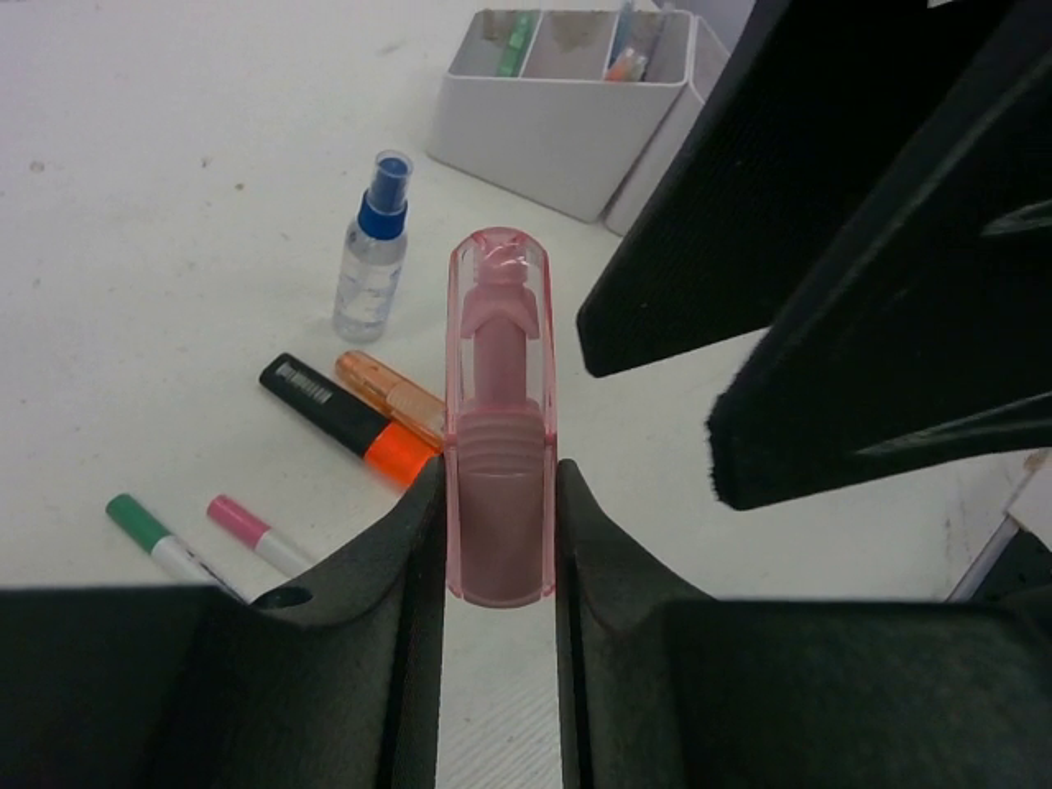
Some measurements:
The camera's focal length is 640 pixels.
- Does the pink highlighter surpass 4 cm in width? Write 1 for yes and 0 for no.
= 0
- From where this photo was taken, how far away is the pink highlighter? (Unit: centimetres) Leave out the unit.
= 13.5
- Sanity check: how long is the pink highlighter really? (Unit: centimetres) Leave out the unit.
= 8.1
